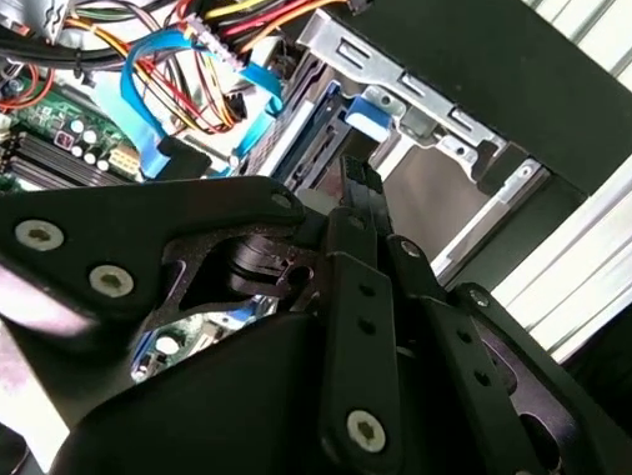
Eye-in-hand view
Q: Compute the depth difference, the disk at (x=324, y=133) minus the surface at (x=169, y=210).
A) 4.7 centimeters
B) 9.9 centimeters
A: B
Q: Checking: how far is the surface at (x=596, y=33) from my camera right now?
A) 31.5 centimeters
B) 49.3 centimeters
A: A
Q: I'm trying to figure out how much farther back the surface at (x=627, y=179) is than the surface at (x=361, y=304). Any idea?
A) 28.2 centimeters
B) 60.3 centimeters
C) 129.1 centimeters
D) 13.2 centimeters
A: A
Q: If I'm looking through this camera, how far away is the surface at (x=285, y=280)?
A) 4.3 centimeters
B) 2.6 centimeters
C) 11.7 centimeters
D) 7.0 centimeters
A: C
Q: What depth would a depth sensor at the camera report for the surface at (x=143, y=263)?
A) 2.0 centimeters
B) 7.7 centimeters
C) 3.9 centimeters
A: B
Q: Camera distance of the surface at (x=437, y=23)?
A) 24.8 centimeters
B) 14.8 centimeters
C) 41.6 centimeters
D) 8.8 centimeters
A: B
